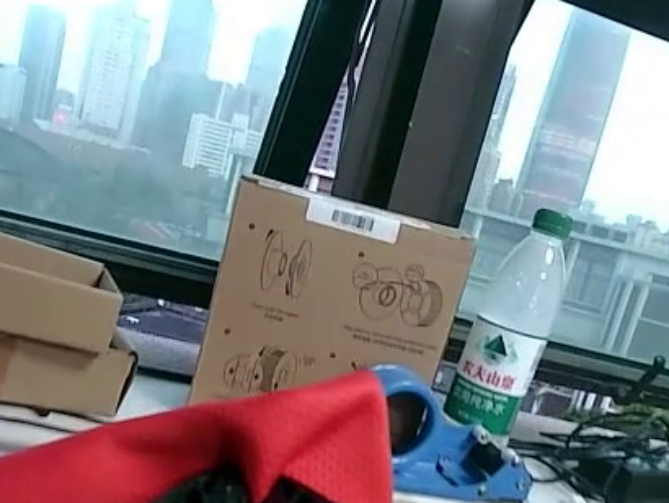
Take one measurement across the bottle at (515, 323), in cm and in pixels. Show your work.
True span: about 5.4 cm
Endpoints: (480, 310), (547, 336)
Span in the image = sqrt((547 - 480)^2 + (336 - 310)^2) = 72 px
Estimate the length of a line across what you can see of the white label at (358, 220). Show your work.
True span: about 6.4 cm
Endpoints: (309, 207), (397, 232)
Span in the image = sqrt((397 - 309)^2 + (232 - 207)^2) = 91 px
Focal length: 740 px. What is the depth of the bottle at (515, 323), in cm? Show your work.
Distance from the camera = focal length * true span / span in the image = 740 * 5.4 / 72 = 55.5 cm
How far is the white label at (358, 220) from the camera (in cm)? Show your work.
Distance from the camera = focal length * true span / span in the image = 740 * 6.4 / 91 = 52.0 cm
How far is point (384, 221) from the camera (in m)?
0.510
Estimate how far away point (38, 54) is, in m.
0.749
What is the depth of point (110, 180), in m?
0.796
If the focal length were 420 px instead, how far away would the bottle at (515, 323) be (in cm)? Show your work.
Distance from the camera = focal length * true span / span in the image = 420 * 5.4 / 72 = 31.5 cm
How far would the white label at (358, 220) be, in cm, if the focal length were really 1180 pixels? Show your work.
Distance from the camera = focal length * true span / span in the image = 1180 * 6.4 / 91 = 83.0 cm
